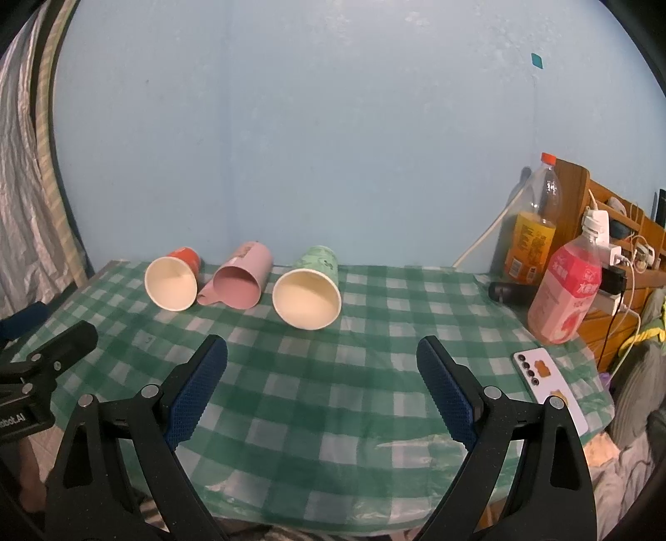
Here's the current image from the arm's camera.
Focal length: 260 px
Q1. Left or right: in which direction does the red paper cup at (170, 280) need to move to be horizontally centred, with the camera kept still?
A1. right

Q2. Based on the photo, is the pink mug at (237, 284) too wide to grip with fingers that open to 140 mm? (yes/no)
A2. no

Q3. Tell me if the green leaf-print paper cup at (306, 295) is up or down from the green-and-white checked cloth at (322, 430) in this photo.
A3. up

